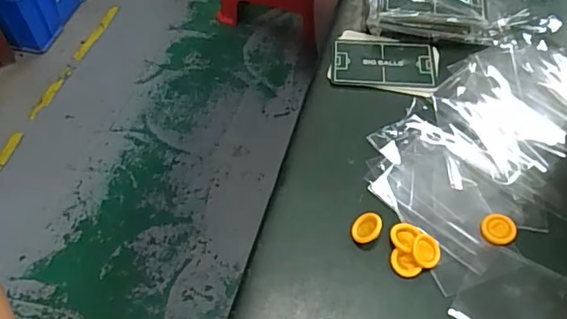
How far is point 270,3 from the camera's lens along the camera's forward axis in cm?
159.0

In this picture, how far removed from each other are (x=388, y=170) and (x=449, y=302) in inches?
3.76

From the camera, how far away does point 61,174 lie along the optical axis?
127.9cm

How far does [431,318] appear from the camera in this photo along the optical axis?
294 mm

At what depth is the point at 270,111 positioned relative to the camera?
1395 mm

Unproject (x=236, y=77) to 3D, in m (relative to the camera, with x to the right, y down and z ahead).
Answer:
(-0.139, -0.243, 1.495)

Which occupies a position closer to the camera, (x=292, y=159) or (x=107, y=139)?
(x=292, y=159)

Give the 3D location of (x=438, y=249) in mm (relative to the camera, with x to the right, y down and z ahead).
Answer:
(95, 55, 310)

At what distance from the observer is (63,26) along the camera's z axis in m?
1.635

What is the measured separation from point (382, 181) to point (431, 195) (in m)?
0.034

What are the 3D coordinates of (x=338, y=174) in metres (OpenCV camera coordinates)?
(0.039, 0.011, 0.355)

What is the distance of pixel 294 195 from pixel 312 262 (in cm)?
5.1

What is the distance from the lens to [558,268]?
0.309 m

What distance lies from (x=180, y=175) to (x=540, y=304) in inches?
41.97

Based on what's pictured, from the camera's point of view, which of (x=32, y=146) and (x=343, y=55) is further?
(x=32, y=146)

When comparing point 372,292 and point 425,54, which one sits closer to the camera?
point 372,292

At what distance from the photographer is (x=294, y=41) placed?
1529 mm

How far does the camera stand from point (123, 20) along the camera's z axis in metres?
1.709

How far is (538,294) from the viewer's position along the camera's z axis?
0.982 ft

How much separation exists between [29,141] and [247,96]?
60.2cm

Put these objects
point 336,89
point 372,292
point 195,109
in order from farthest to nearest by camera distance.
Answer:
point 195,109
point 336,89
point 372,292

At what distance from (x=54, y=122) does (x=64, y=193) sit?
261mm

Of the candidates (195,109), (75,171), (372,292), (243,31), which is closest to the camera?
(372,292)
